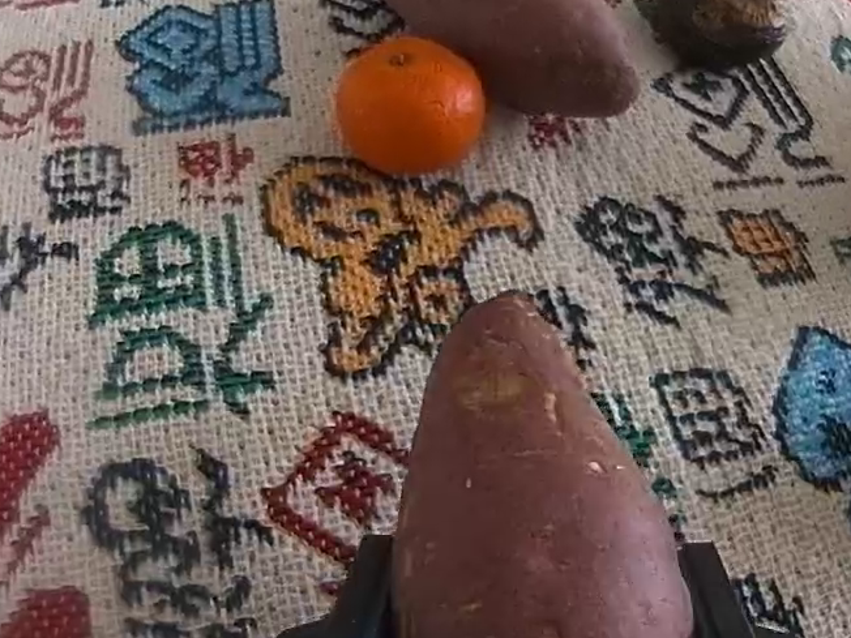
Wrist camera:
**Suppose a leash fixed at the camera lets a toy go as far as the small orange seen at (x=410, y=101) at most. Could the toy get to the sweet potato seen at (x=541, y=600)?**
yes

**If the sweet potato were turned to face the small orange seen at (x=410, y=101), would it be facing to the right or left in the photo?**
left

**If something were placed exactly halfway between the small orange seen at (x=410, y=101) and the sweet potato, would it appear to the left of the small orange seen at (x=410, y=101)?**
no

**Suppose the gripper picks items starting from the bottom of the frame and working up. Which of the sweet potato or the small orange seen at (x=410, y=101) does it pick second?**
the small orange

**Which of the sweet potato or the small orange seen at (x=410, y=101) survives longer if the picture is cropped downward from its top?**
the sweet potato

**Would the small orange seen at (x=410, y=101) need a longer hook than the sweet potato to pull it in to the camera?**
yes

